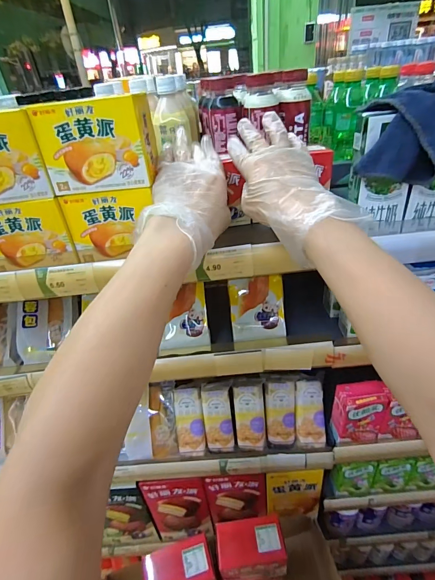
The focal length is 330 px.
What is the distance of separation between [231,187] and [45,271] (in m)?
0.254

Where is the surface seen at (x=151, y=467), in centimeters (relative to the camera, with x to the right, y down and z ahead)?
(-11.6, 31.4, 58.1)

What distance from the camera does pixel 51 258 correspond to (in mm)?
397

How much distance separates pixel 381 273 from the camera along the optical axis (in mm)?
255

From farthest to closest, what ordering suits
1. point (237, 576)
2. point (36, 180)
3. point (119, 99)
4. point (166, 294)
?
point (237, 576), point (36, 180), point (119, 99), point (166, 294)

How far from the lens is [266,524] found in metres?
0.543

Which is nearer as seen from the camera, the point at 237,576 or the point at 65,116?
the point at 65,116

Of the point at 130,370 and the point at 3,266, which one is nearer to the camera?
the point at 130,370

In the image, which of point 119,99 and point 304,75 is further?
point 304,75

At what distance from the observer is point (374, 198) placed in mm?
376

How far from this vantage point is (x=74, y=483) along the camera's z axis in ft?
0.626

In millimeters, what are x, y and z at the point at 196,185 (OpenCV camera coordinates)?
(-22, -107, 335)

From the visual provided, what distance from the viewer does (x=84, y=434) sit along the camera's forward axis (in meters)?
0.200

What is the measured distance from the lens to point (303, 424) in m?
0.553

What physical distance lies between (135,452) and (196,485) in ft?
0.473

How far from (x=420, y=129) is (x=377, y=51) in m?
1.544

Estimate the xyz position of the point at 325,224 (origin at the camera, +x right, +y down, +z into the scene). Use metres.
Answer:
(0.095, -0.057, 0.289)

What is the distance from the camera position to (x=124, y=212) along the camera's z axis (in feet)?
1.220

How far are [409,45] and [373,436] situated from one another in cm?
156.9

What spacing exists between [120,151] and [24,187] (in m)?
0.113

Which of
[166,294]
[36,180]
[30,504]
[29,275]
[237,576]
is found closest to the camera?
[30,504]

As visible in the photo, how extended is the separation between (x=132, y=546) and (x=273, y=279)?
66.3 cm

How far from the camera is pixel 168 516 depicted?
0.672m
